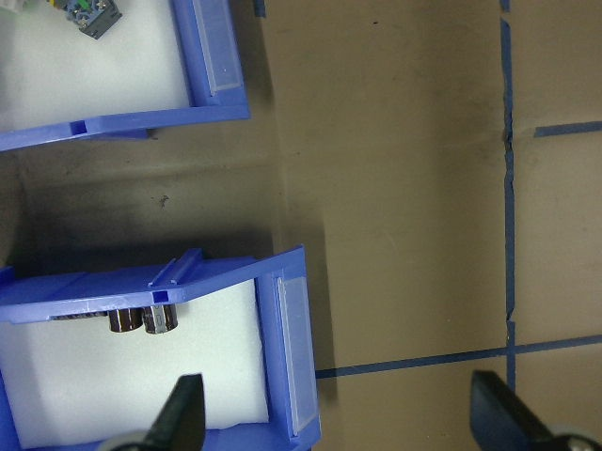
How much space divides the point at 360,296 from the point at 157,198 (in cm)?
23.3

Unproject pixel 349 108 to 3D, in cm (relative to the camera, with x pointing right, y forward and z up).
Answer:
(4.4, 43.1, 11.5)

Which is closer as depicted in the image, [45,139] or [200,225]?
[45,139]

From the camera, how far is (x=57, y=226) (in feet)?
1.424

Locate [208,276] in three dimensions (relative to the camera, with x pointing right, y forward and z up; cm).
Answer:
(-7.5, 33.6, -4.0)

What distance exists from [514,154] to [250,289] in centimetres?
30.3

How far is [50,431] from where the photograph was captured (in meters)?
0.440

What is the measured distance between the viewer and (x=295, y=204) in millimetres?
444

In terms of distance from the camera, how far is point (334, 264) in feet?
1.503

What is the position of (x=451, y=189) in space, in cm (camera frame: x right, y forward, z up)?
(15.3, 45.1, 3.7)

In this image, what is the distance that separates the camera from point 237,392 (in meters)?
0.446

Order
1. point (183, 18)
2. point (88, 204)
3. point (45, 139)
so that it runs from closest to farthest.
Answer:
point (45, 139) < point (183, 18) < point (88, 204)

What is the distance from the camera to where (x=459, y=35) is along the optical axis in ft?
1.393

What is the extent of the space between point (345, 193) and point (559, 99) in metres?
0.237

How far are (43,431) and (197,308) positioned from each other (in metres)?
0.204

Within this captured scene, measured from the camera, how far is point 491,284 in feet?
1.551

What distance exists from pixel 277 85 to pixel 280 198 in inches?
4.38

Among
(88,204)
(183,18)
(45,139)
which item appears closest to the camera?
(45,139)

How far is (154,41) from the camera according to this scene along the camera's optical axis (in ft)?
1.311

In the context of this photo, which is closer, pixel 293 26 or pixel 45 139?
pixel 45 139

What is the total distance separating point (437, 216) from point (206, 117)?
25.6 cm

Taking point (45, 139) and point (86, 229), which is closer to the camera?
point (45, 139)

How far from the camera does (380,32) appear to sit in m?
0.420
